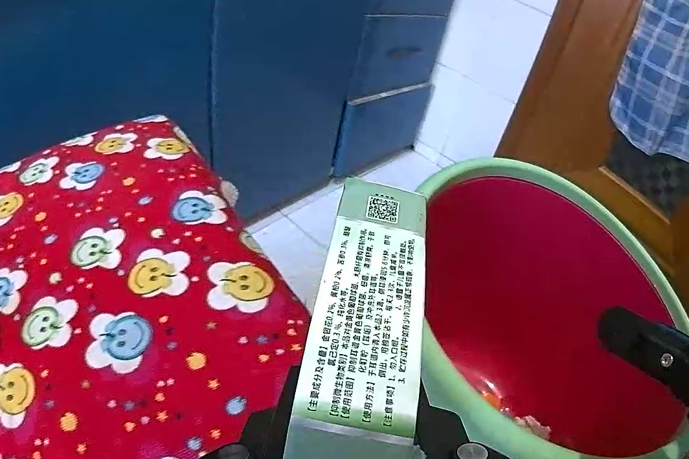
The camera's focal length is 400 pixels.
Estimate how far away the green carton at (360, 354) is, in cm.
8.5
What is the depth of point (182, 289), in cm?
20.5
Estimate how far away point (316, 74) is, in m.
0.802
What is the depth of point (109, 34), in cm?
41.2
